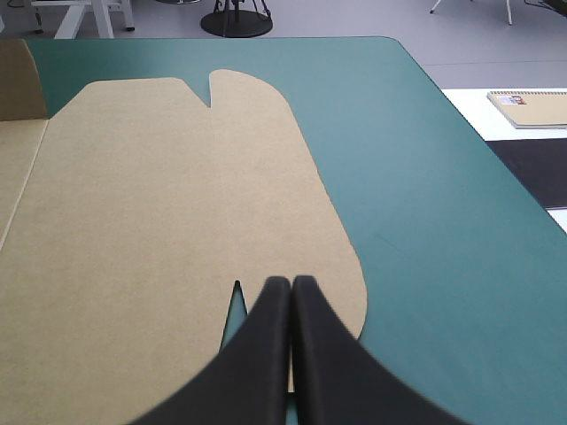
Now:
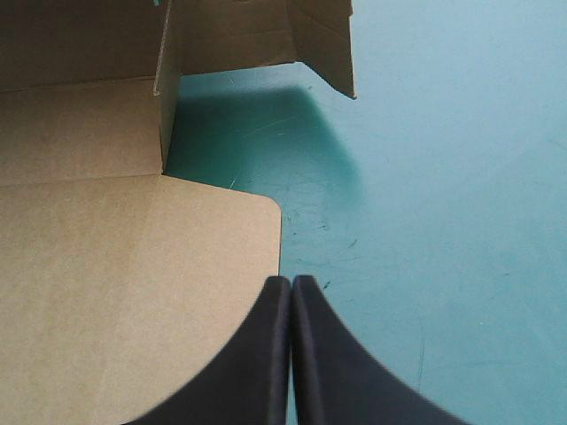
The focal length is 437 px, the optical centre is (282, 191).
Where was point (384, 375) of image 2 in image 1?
on the gripper
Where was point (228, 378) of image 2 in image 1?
on the gripper
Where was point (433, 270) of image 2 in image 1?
hidden
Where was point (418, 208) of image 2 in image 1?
hidden
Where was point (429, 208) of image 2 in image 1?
hidden
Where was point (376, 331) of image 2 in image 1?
hidden
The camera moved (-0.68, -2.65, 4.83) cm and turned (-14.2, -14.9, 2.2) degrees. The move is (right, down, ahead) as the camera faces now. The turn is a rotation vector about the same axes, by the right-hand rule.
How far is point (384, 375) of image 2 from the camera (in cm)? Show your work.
Match in image 1: it moves with the camera, so can't triangulate
Depth: about 7.3 cm
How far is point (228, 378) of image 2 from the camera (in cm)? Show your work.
Match in image 1: it moves with the camera, so can't triangulate
Depth: about 7.2 cm
